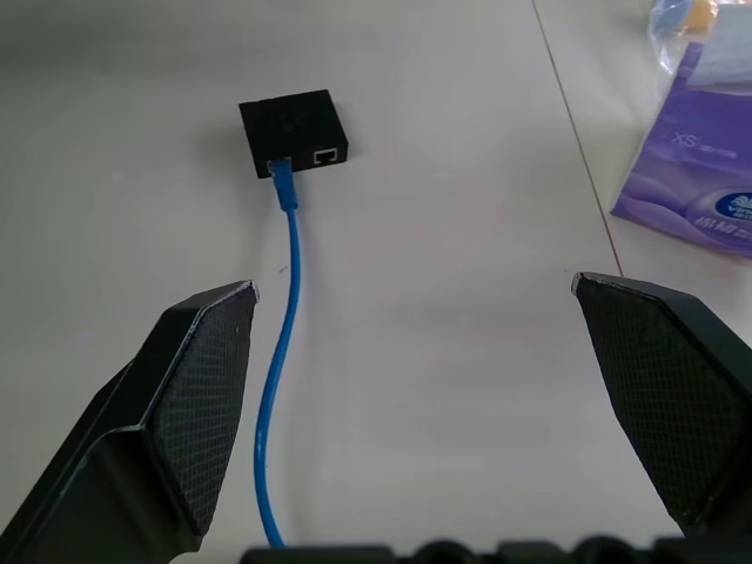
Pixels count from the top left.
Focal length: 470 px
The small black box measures 5.5 centimetres across.
